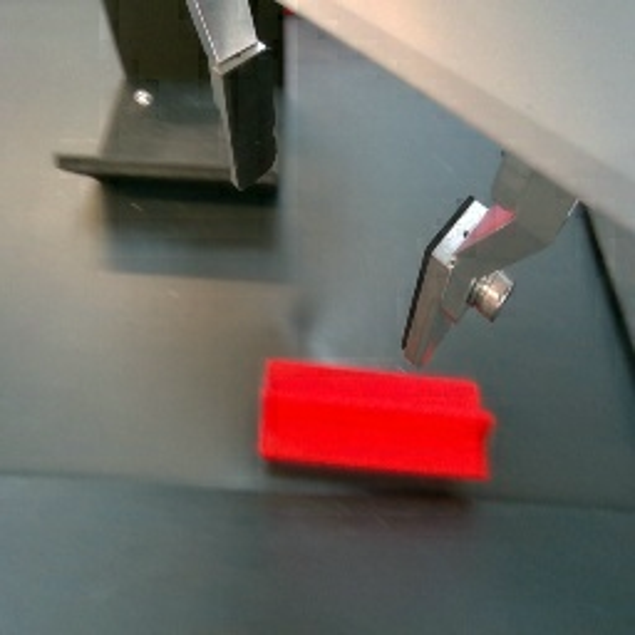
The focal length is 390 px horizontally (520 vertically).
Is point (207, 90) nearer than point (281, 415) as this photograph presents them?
No

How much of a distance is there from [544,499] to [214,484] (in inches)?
6.30

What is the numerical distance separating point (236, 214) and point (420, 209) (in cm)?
12.0

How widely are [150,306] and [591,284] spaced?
26.5 centimetres

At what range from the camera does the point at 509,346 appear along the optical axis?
0.22 m

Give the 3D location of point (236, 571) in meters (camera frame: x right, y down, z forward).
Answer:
(-0.026, 0.068, 0.137)

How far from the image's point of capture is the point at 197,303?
0.722 ft

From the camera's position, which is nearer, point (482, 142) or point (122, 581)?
point (122, 581)

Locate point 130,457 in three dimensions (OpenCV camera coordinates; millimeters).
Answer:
(-87, 51, 186)

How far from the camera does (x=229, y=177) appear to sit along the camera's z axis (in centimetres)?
21.0

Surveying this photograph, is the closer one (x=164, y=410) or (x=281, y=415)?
(x=281, y=415)

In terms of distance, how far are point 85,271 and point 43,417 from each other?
2.62 inches

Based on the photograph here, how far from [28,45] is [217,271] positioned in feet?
0.75

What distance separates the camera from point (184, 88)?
0.915ft

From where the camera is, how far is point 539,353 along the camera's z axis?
218 millimetres

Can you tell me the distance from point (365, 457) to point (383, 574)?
0.126 ft

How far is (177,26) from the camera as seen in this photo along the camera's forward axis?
256 mm

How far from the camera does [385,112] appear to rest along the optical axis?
0.951 feet

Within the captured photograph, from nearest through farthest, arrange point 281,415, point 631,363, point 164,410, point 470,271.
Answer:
point 470,271 → point 281,415 → point 164,410 → point 631,363

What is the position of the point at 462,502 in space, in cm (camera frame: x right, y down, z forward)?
(7.1, 6.5, 18.0)

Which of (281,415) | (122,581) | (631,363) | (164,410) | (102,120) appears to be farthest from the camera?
(102,120)

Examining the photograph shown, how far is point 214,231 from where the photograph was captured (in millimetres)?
240

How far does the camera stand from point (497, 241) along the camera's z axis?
95mm
